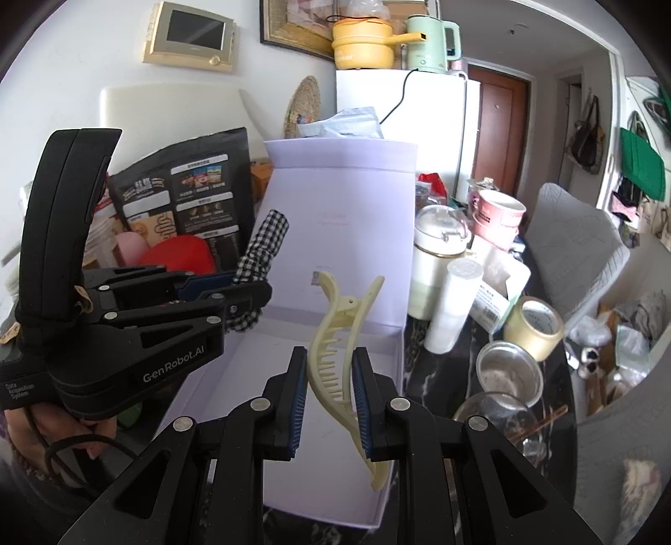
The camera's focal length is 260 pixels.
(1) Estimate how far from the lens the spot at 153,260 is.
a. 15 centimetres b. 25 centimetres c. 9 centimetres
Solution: b. 25 centimetres
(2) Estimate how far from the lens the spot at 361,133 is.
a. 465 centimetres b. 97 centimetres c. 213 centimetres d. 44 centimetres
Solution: d. 44 centimetres
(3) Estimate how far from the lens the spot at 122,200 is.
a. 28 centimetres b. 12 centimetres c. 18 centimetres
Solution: a. 28 centimetres
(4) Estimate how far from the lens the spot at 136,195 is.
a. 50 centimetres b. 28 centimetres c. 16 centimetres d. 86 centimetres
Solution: b. 28 centimetres
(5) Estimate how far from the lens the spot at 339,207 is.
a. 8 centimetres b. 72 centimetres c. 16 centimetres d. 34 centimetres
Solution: d. 34 centimetres
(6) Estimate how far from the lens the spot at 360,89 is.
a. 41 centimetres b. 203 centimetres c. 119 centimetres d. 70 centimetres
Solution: d. 70 centimetres
